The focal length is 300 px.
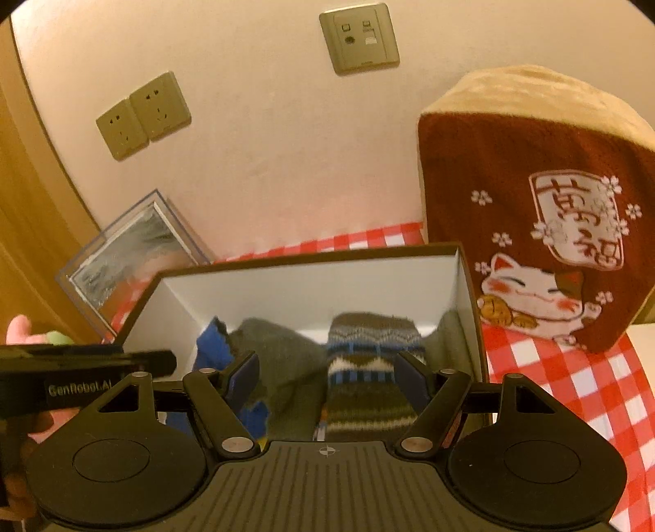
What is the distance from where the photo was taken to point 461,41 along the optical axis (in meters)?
0.270

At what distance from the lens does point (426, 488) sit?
1.71 inches

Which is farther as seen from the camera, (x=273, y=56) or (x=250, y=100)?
(x=250, y=100)

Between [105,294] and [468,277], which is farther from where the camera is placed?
[105,294]

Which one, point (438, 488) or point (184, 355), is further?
point (184, 355)

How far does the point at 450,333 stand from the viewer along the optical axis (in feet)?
0.842

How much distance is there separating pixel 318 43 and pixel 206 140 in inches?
8.32

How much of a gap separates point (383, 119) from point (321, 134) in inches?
3.44

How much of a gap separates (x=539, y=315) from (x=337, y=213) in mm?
324

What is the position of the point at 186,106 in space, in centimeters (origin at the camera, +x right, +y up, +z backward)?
(-19.8, 25.2, -35.0)

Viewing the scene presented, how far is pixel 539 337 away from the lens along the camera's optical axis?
261 millimetres

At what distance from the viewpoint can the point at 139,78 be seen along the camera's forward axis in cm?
31.0

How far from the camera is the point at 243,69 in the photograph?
319 millimetres

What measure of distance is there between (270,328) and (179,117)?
32.8cm

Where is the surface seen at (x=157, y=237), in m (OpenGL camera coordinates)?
(-0.264, 0.071, -0.427)

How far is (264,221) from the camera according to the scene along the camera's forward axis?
0.483m

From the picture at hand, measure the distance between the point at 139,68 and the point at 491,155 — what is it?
46.1 cm

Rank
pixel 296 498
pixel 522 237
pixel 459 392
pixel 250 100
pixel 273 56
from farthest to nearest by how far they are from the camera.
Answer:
pixel 250 100, pixel 273 56, pixel 522 237, pixel 459 392, pixel 296 498

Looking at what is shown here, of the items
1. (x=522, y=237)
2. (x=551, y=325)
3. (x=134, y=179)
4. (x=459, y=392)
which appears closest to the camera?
(x=459, y=392)

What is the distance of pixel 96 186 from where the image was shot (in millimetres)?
431

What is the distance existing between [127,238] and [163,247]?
0.063m

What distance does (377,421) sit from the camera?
221mm

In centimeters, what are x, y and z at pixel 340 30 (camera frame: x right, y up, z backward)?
(1.8, 30.6, -27.7)
